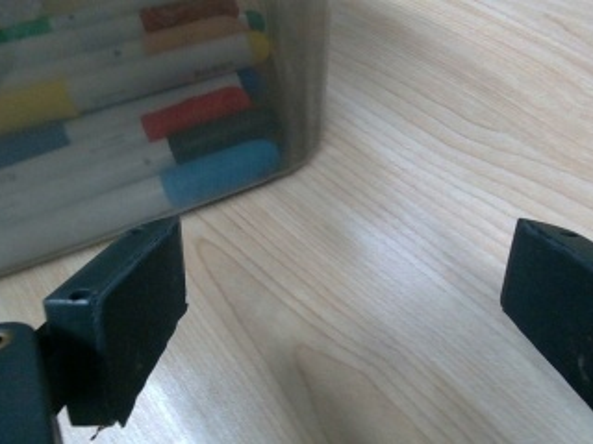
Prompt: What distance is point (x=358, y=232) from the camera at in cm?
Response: 15.8

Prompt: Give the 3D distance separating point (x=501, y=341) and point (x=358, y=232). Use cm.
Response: 6.2

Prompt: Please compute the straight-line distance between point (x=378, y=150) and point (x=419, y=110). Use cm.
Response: 3.3

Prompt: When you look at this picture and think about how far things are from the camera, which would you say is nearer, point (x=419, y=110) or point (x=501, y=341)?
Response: point (x=501, y=341)

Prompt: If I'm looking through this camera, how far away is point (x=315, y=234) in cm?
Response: 16.0

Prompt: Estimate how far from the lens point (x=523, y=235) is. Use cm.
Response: 8.7

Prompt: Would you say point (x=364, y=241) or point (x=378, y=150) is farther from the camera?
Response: point (x=378, y=150)

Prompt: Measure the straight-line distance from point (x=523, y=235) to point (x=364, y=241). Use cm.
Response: 7.3

